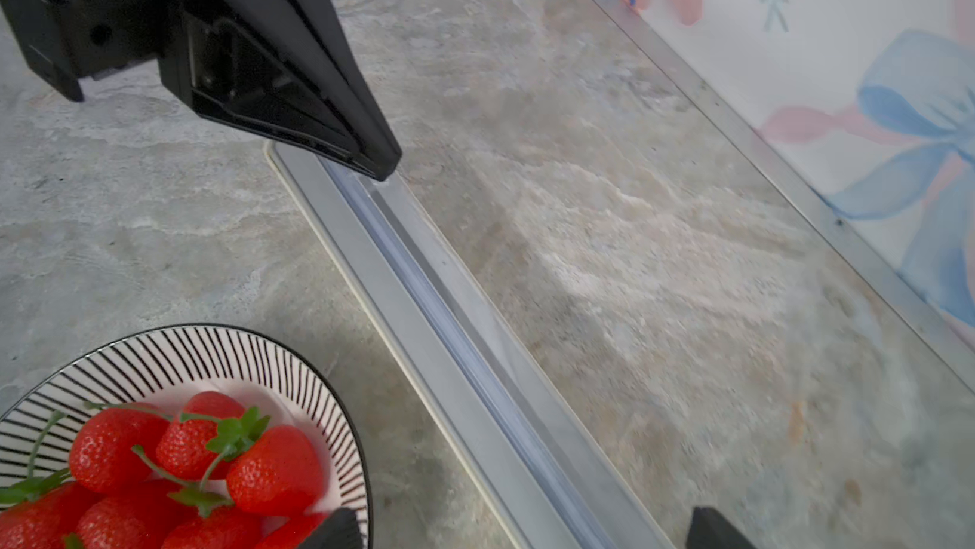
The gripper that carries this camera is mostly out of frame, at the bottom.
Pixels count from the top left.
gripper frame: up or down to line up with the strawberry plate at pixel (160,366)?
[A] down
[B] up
A
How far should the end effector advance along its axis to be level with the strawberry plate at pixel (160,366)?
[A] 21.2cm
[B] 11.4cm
B
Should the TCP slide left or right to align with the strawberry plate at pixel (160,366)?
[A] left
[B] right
A
